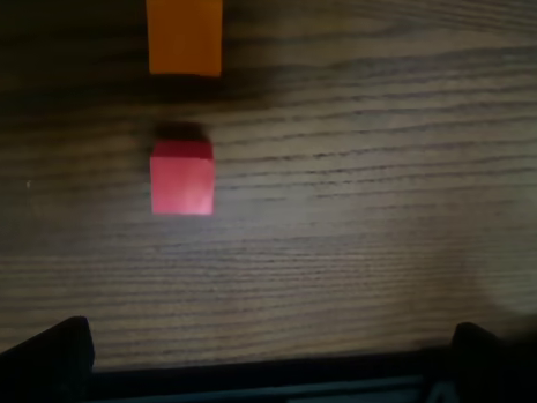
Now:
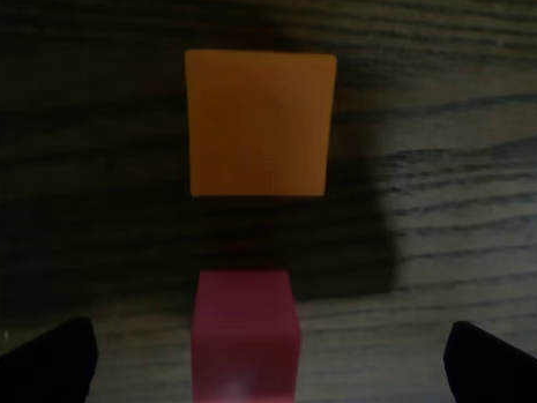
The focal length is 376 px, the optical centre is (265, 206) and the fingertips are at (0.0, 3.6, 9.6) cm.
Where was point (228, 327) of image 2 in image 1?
[172, 155]
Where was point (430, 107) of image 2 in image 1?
[291, 38]
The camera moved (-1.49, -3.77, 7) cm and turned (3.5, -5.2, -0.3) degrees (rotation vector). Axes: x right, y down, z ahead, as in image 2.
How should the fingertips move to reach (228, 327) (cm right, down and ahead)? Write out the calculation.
Same point in image 1: (172, 155)
Lens distortion: small
Without the rotation = (172, 155) rotated by (-3.5, 5.2, 0.3) degrees = (208, 179)
Disparity in y = 179 - 327 = -148 px
Pixels from centre = 179 - 206 = -27 px
Depth = (focal length * move down - pixels from centre * move ahead) / disparity = (376 * (-3.77) - (-27) * 7) / (-148) = (-1417.52 - (-189)) / (-148) = -1228.52 / (-148) = 8.3 cm
Right of the camera = (x - centre x) * depth / focal length = (228 - 265) * 8.3 / 376 = -0.8 cm
Down from the camera = (y - centre y) * depth / focal length = (327 - 206) * 8.3 / 376 = 2.7 cm
From the fingertips = (right, down, depth) - fingertips = (-0.8, 2.7, 8.3) - (0.0, 3.6, 9.6) = (-0.8, -0.9, -1.3) cm
Would closing now pinch that exact spot? maybe
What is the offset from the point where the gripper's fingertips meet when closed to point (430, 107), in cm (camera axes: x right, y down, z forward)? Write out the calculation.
Same point in image 1: (291, 38)
Lens distortion: small
Without the rotation = (291, 38) rotated by (-3.5, 5.2, 0.3) degrees = (325, 64)
Disparity in x = 325 - 430 = -105 px
Pixels from centre = 325 - 265 = 60 px
Depth = (focal length * move right - pixels from centre * move ahead) / disparity = (376 * (-1.49) - 60 * 7) / (-105) = (-560.24 - 420) / (-105) = -980.24 / (-105) = 9.3 cm
Right of the camera = (x - centre x) * depth / focal length = (430 - 265) * 9.3 / 376 = 4.1 cm
Down from the camera = (y - centre y) * depth / focal length = (107 - 206) * 9.3 / 376 = -2.4 cm
From the fingertips = (right, down, depth) - fingertips = (4.1, -2.4, 9.3) - (0.0, 3.6, 9.6) = (4.1, -6.0, -0.3) cm
Would closing now pinch that exact spot? no
